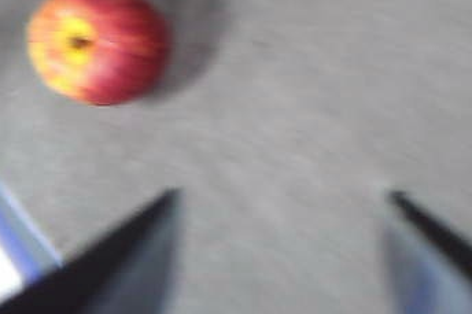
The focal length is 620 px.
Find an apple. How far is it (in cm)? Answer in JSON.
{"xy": [99, 41], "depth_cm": 33.8}
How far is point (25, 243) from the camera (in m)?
0.395
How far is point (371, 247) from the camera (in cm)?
32.7
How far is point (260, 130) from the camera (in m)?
0.359
